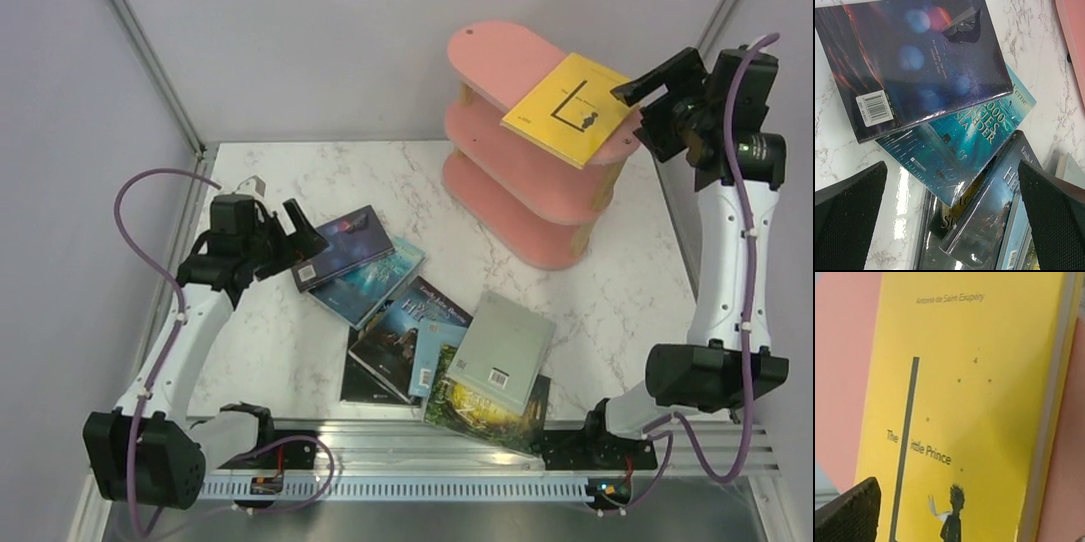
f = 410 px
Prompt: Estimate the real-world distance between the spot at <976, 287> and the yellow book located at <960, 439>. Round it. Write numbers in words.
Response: seven centimetres

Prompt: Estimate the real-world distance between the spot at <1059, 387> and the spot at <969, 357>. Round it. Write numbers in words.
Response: five centimetres

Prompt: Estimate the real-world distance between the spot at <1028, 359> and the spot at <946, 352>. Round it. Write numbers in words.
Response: five centimetres

